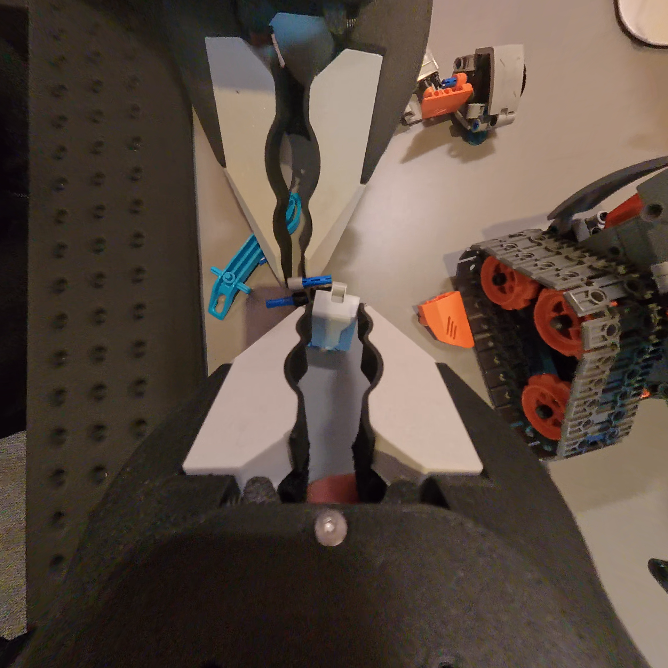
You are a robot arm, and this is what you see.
**Does the camera see the grey-and-white block seen at (334,318) from a shorter distance than the worktop seen at (397,216)?
Options: No | Yes**
Yes

**Does the camera see point (546,314) from a shorter distance than point (12,190)?
Options: No | Yes**
Yes

**Does the camera see point (44,278) from a shorter distance than point (625,413)?
Options: No | Yes**
No

**Does the camera see point (556,109) from a shorter distance than point (326,31)?
Options: Yes | No**
No

**Is point (12,248) less than 30 centimetres out from the lens?
Options: No | Yes**
Yes

